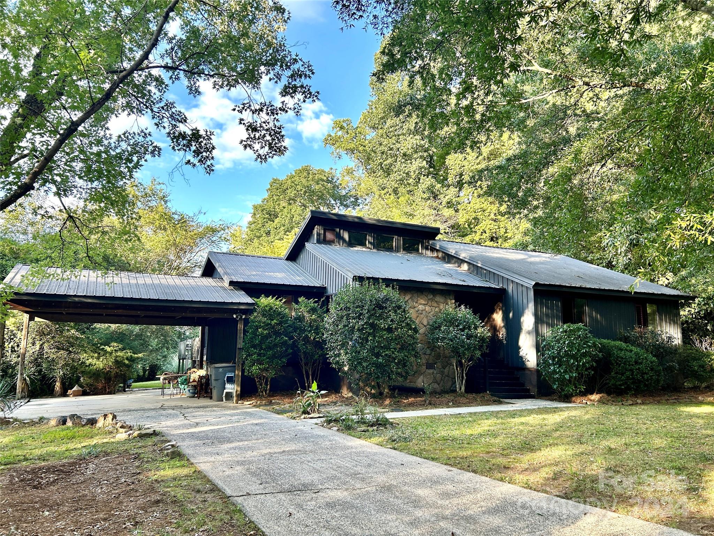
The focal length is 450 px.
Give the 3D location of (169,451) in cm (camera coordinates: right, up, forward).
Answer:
(-230, -225, 550)

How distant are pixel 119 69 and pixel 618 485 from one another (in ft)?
27.0

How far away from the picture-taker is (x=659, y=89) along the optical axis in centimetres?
958

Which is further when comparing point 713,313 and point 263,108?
point 713,313

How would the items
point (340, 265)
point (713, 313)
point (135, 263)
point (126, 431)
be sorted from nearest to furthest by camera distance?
1. point (126, 431)
2. point (340, 265)
3. point (713, 313)
4. point (135, 263)

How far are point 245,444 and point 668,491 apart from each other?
16.1 ft

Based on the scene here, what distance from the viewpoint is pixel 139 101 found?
26.0ft

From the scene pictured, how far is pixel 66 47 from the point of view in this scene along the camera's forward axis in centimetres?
572

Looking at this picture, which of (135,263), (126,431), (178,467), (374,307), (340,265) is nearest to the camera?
(178,467)

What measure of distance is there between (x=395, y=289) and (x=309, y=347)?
9.61 feet

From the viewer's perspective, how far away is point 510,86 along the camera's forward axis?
1184 cm

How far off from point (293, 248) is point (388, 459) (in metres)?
11.9

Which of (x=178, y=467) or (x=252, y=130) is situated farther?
(x=252, y=130)

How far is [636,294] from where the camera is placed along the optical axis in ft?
48.3

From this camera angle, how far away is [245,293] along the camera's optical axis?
42.0ft

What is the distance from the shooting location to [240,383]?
469 inches

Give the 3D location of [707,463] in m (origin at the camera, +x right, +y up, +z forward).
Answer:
(3.92, -2.18, 5.02)

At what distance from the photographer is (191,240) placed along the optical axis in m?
26.2

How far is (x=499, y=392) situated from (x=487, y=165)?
13.8 m

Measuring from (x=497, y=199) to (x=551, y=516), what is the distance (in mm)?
13742

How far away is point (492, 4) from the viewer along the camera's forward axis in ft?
19.4

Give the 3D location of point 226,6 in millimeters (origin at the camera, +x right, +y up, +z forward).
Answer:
(-2210, 4422, 7586)

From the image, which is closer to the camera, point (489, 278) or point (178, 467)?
point (178, 467)
